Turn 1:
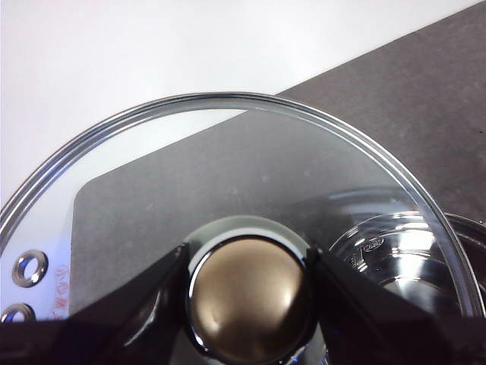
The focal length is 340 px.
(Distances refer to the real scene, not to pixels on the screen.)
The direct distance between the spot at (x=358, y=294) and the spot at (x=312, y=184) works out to 529 millimeters.
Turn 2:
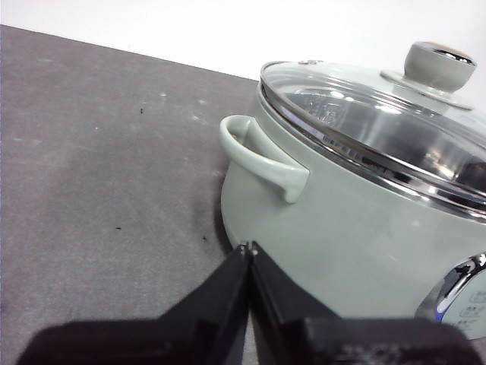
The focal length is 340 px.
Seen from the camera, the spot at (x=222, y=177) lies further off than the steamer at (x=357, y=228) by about 200 millimeters.
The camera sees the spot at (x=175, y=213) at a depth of 327 millimeters.
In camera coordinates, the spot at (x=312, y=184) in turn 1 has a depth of 611 millimeters.
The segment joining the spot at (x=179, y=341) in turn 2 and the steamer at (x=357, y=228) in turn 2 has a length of 165 millimeters.
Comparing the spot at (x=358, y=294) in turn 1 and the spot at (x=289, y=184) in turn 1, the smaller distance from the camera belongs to the spot at (x=358, y=294) in turn 1.
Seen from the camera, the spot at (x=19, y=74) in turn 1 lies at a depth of 618 millimeters.
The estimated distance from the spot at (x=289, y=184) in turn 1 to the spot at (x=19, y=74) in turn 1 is 523 millimeters.
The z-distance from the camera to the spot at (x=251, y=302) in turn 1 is 105 millimeters.
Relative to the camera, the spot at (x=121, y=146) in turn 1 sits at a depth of 788 millimeters.
